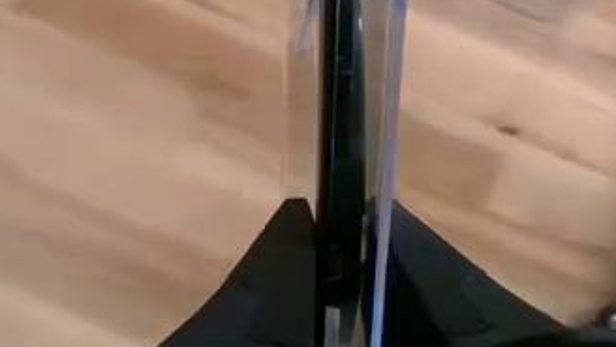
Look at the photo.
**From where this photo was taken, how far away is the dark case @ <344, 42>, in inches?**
3.2in

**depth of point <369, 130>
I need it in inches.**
3.4in

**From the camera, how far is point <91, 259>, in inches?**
12.5in

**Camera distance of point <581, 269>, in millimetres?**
356mm

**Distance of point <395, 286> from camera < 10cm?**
yes

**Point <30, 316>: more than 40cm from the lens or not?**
no

